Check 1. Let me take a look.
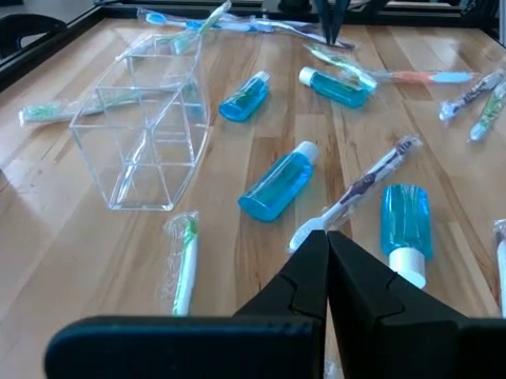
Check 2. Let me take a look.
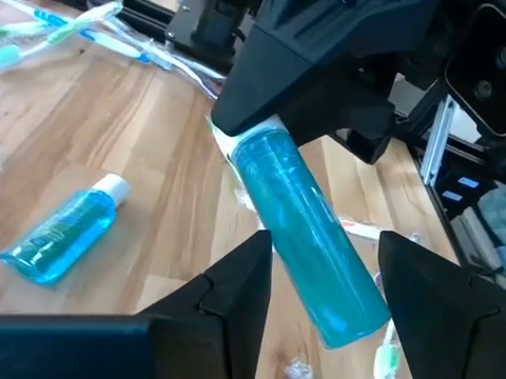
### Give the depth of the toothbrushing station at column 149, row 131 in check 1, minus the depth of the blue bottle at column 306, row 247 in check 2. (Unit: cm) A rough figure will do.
26 centimeters

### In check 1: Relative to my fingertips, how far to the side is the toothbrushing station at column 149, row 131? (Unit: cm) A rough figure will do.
left 17 centimeters

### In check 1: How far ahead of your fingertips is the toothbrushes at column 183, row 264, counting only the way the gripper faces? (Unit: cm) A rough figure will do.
11 centimeters

